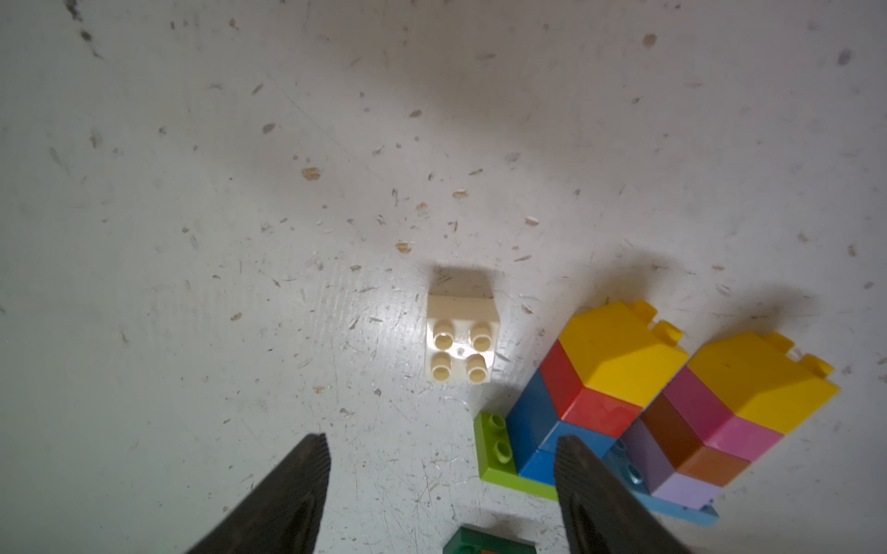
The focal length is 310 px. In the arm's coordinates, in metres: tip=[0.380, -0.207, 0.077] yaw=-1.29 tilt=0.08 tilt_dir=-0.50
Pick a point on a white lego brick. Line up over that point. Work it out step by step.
White lego brick: pixel (463, 320)
Going straight down, the gripper lands at: (436, 360)
Error right in the picture ≈ 0.012 m
Error up in the picture ≈ 0.019 m
Picture right, in the arm's axes = (cos(yaw), sin(yaw)) = (cos(-1.29), sin(-1.29)) = (0.277, -0.961)
Picture up, in the arm's axes = (-sin(yaw), cos(yaw)) = (0.961, 0.277)
Move = error right × picture right + error up × picture up = 0.012 × (0.277, -0.961) + 0.019 × (0.961, 0.277) = (0.022, -0.006) m
New position = tip + move = (0.380, -0.207) + (0.022, -0.006) = (0.402, -0.213) m
Distance to move = √(0.022² + (-0.006)²) = 0.023 m
Lined up to begin with (within 0.02 m)? 0.023 ≥ 0.02, so no
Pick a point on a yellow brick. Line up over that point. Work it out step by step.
Yellow brick: pixel (626, 358)
Going straight down, the gripper lands at: (436, 360)
Error right in the picture ≈ 0.075 m
Error up in the picture ≈ 0.008 m
Picture right, in the arm's axes = (cos(yaw), sin(yaw)) = (cos(-1.29), sin(-1.29)) = (0.277, -0.961)
Picture up, in the arm's axes = (-sin(yaw), cos(yaw)) = (0.961, 0.277)
Move = error right × picture right + error up × picture up = 0.075 × (0.277, -0.961) + 0.008 × (0.961, 0.277) = (0.028, -0.070) m
New position = tip + move = (0.380, -0.207) + (0.028, -0.070) = (0.408, -0.277) m
Distance to move = √(0.028² + (-0.070)²) = 0.075 m
Lined up to begin with (within 0.02 m)? 0.075 ≥ 0.02, so no
